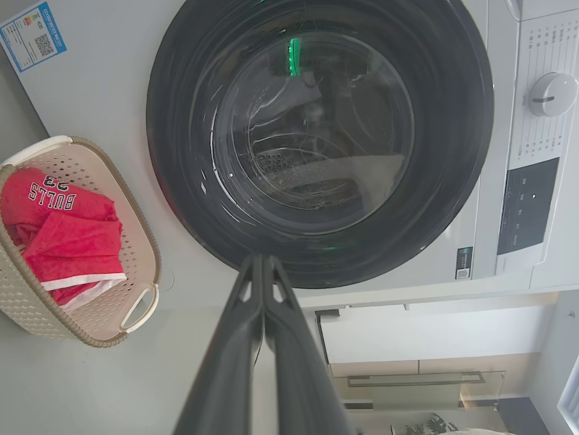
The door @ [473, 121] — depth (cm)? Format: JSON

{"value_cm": 40.0}

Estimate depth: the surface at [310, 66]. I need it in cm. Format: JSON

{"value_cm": 42.1}

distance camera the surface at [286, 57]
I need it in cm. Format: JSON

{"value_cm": 41.4}

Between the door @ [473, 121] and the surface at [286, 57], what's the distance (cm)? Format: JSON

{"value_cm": 25.8}

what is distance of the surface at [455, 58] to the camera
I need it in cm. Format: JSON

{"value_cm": 37.3}

